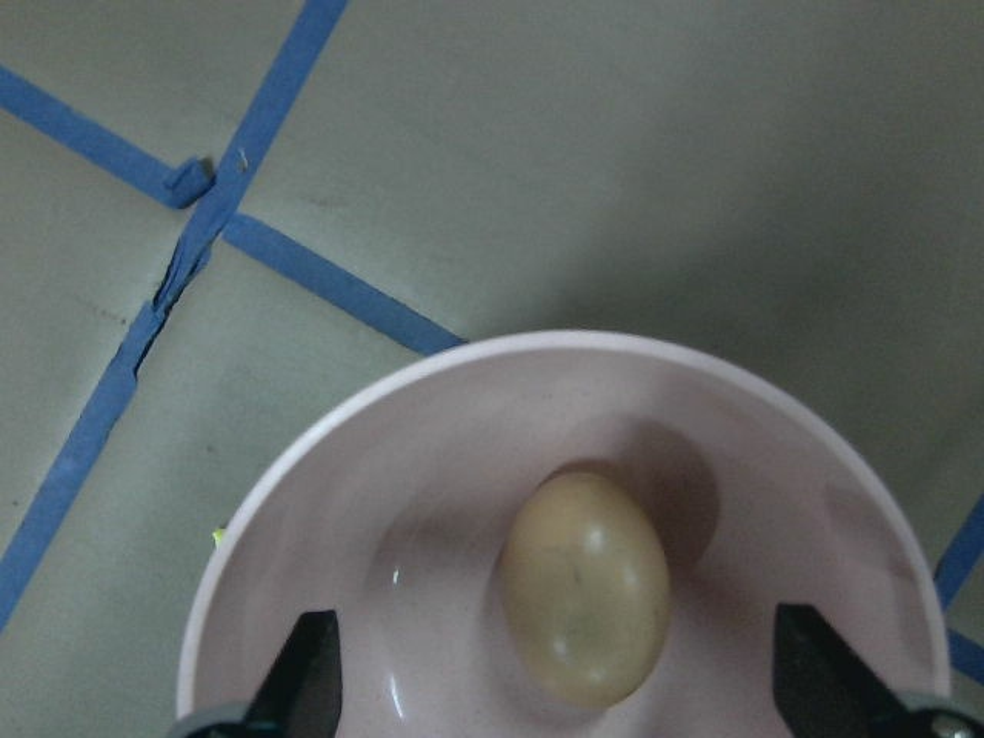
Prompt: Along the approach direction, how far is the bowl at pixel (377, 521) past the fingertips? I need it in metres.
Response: 0.031 metres

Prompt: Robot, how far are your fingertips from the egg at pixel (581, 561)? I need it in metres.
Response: 0.017 metres

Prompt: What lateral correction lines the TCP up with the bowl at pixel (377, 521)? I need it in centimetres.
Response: 4.4 centimetres left

